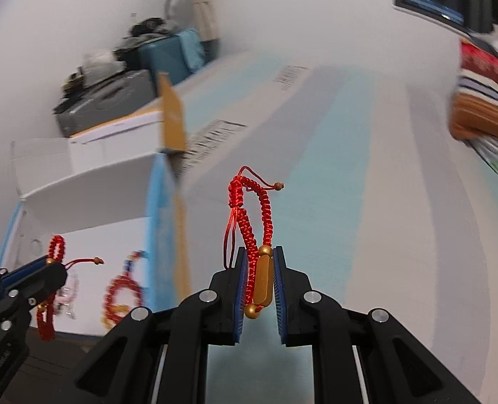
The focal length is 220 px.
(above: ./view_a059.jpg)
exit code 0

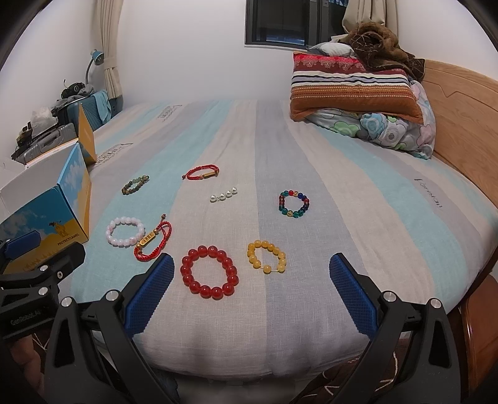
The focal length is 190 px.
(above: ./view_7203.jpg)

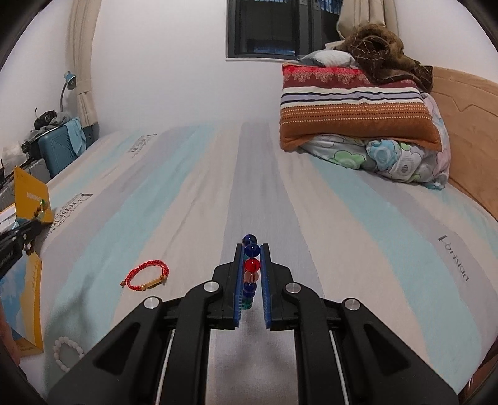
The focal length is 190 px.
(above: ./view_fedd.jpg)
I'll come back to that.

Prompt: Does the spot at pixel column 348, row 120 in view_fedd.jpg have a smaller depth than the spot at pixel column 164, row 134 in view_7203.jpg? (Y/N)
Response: Y

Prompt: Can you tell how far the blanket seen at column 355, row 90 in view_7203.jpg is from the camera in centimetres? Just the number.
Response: 65.6

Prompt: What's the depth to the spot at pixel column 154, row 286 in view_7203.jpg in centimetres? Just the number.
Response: 8.1

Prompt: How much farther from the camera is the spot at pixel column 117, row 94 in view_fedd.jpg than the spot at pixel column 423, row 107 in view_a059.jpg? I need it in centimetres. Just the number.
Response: 23.8

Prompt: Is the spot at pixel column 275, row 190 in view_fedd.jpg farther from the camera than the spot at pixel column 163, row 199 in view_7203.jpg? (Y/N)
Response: Y

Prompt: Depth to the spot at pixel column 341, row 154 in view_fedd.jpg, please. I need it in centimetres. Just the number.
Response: 67.0

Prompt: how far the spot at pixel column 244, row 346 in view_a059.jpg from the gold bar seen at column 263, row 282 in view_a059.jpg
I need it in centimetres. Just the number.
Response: 16.6

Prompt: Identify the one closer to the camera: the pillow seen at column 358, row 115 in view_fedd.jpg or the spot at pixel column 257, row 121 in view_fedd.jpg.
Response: pillow seen at column 358, row 115 in view_fedd.jpg

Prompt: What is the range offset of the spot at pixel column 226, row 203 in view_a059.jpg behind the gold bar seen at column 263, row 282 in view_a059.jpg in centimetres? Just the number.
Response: 26.1

